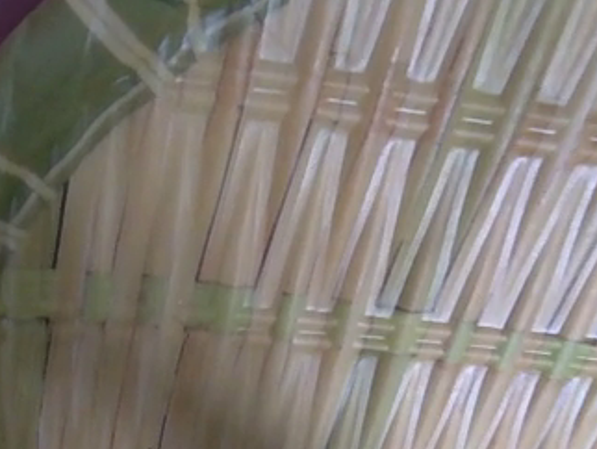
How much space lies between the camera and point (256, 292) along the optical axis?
0.08 meters

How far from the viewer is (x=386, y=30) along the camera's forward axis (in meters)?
0.07

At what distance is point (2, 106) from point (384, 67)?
0.04 metres

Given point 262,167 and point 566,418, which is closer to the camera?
point 262,167

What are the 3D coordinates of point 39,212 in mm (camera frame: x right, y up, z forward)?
(-26, 1, 73)

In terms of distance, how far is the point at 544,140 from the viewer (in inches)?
3.25

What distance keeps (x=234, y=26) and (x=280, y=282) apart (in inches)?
1.10

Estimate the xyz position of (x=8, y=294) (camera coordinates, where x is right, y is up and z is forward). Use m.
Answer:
(-0.031, -0.007, 0.075)

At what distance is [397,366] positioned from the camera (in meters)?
0.09

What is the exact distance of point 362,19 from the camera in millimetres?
74

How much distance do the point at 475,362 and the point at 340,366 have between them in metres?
0.02

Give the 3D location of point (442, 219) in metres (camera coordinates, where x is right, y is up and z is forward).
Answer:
(0.016, 0.000, 0.084)

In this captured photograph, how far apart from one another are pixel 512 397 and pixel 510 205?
0.03 meters

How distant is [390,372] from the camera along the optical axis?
0.09 m

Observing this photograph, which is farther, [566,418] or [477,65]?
[566,418]

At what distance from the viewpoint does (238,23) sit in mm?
72

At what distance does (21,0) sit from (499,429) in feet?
0.25

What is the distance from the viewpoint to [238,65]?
0.07m

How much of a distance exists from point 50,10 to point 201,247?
28 mm

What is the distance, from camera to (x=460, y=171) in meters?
0.08
